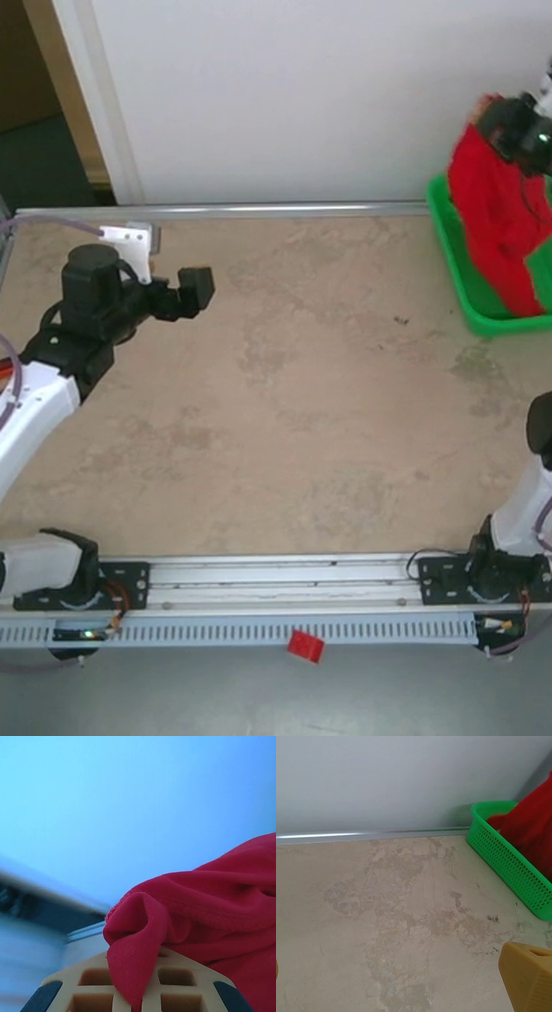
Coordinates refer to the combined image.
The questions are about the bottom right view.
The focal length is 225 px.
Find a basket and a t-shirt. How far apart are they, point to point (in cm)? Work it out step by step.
Basket: at (512, 874), depth ~ 54.0 cm
T-shirt: at (547, 822), depth ~ 50.6 cm
Difference in the image plane ~ 13.3 cm
Depth difference = 54.0 - 50.6 = 3.4 cm
Distance = sqrt(difference in the image plane**2 + depth difference**2) = sqrt(13.3**2 + 3.4**2) = 13.7 cm
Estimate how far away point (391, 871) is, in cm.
50.3
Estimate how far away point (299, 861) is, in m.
0.452
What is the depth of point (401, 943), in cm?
39.2
